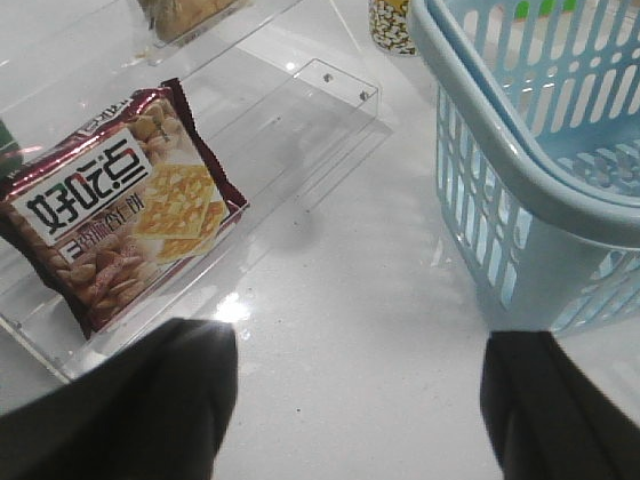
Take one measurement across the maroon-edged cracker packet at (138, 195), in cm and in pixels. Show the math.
Physical size ≈ 13.6 cm
Opposite edges: (33, 264), (209, 149)
Size in pixels = √((209 - 33)² + (264 - 149)²) = 210 px
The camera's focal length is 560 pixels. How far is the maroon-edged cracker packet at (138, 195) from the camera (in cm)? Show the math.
Distance = focal length × physical size / size in pixels = 560 × 13.6 / 210 = 36.3 cm
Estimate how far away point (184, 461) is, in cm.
7.9
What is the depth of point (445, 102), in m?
0.373
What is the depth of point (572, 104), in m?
0.472
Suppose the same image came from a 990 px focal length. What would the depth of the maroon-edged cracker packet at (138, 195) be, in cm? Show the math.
Distance = focal length × physical size / size in pixels = 990 × 13.6 / 210 = 64.1 cm
